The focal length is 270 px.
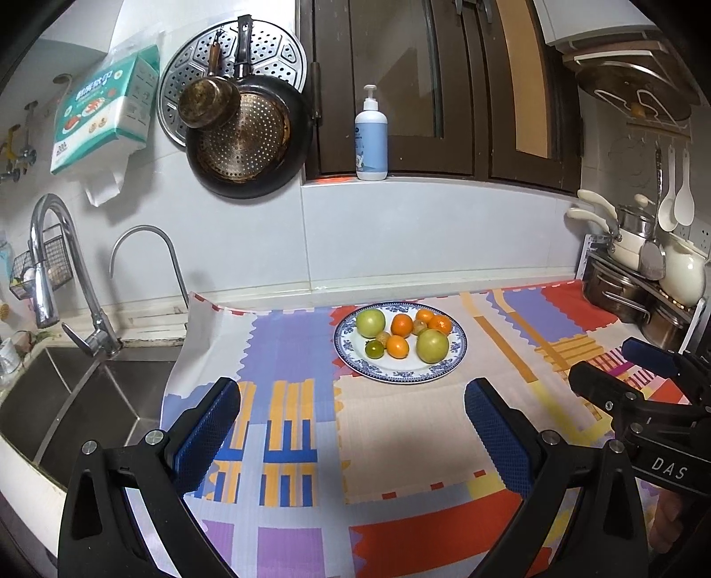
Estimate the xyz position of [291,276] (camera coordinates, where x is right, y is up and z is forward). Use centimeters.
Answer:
(-11.8, 5.0, 52.2)

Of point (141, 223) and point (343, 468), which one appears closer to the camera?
point (343, 468)

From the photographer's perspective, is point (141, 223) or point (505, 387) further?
point (141, 223)

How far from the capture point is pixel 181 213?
0.431 meters

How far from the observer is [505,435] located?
70mm

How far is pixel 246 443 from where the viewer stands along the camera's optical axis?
27.7cm

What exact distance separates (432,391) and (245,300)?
387 millimetres

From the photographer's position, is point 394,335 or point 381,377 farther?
point 394,335

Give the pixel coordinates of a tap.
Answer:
(45, 296)

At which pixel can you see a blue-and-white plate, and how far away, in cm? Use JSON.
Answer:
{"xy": [443, 369], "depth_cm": 36.6}

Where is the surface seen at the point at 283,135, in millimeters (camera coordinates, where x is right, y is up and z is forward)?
(-107, 259, 359)

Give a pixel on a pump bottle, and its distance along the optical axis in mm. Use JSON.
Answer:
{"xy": [372, 138], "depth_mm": 416}

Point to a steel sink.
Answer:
[66,401]

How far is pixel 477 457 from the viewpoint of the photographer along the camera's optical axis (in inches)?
9.66

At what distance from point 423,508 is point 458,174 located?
599mm

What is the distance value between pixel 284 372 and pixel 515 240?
1.813 feet

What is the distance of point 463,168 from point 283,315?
1.624 feet

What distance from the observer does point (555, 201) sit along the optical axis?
49.1 centimetres

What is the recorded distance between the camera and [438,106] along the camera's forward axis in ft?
1.484

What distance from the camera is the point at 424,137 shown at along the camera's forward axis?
48.0 centimetres

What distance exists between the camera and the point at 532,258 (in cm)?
55.9
